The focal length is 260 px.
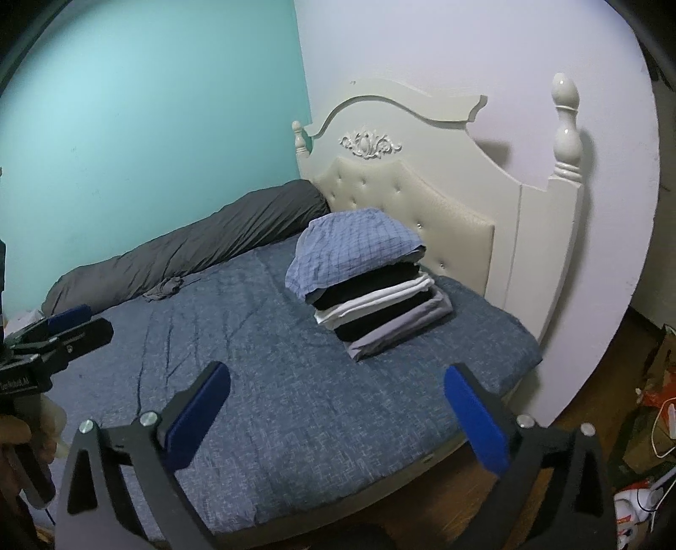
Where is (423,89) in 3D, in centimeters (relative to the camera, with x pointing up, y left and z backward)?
(56.8, -24.1, -54.8)

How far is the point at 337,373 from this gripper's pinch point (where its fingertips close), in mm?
440

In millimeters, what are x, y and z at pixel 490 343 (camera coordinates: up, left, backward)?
(-117, -332, -490)

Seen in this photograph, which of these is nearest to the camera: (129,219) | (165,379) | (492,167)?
(492,167)

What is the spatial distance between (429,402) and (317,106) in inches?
54.35

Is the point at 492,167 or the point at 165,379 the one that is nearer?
the point at 492,167

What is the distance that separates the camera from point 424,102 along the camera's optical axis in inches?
19.63

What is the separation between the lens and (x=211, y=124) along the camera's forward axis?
1.05 m

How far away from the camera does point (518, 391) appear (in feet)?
2.14

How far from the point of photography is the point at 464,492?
0.64 metres

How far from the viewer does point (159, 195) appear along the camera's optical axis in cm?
110.0

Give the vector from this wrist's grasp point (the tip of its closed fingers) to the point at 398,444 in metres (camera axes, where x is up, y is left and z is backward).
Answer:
(-0.231, -0.103, -0.257)

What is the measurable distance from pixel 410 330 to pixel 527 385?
0.48 meters

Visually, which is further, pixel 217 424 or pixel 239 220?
pixel 239 220

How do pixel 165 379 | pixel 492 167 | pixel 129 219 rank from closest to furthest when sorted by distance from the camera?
pixel 492 167 → pixel 165 379 → pixel 129 219

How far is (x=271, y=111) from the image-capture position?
1.13 m

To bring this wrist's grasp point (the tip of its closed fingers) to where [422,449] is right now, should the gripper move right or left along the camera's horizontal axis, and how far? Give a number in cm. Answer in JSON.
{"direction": "right", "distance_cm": 14.2}

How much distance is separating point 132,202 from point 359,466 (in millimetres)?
1557

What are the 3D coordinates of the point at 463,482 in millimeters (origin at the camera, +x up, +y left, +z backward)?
(-700, -457, -674)

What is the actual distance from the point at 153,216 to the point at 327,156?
99.5 centimetres

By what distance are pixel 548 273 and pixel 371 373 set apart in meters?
0.43

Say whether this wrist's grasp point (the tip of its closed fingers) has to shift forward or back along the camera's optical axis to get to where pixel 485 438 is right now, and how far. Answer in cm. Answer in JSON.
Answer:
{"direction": "back", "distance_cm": 5.0}

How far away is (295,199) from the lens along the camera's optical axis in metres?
1.15

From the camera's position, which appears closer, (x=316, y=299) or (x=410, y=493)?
(x=316, y=299)

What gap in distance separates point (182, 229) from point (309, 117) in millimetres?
923

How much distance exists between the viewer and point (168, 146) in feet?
3.29

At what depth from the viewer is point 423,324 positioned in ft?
1.83
